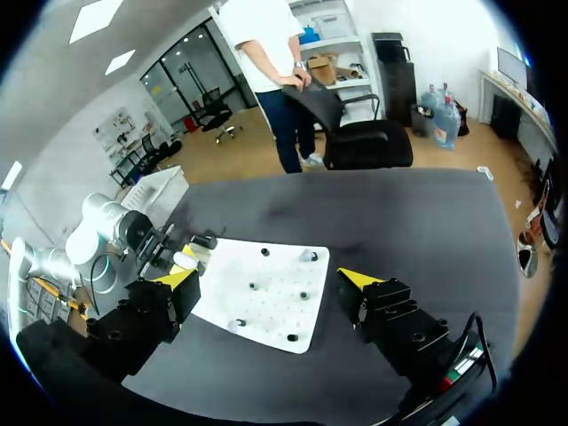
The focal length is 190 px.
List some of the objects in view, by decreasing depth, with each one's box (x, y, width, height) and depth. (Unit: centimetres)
black office chair: [138, 134, 32, 42]; 285.1 cm
black office chair: [200, 88, 35, 57]; 262.5 cm
white shelf: [326, 78, 45, 13]; 124.4 cm
cardboard box: [308, 54, 28, 31]; 120.3 cm
black cabinet: [379, 61, 38, 66]; 114.9 cm
white perforated board: [192, 239, 137, 115]; 25.5 cm

